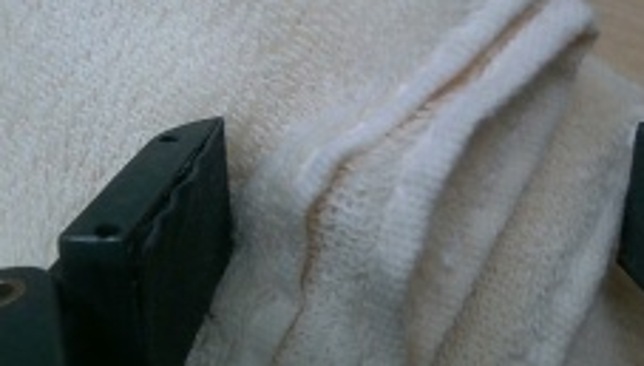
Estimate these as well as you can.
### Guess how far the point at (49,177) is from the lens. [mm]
88 mm

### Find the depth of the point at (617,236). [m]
0.089 m

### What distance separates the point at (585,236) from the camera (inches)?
3.4 in

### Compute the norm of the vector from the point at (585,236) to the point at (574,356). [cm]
3.1 cm

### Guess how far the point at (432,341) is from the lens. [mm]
79 mm

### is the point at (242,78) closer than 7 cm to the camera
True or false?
false

